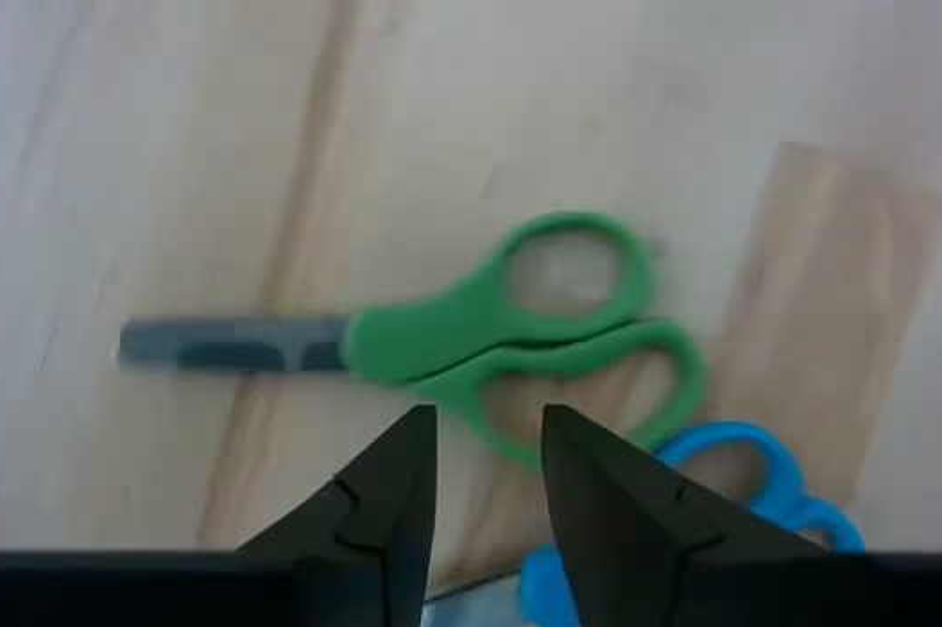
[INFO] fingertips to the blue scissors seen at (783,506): 7.5 centimetres
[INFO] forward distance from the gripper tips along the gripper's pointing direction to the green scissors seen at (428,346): 1.9 centimetres
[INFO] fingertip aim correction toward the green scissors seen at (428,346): Left 1.3 centimetres; up 0.9 centimetres
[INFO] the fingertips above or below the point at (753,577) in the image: Above
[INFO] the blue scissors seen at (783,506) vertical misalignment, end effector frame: Down 2.8 centimetres
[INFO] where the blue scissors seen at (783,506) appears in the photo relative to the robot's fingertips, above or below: Below
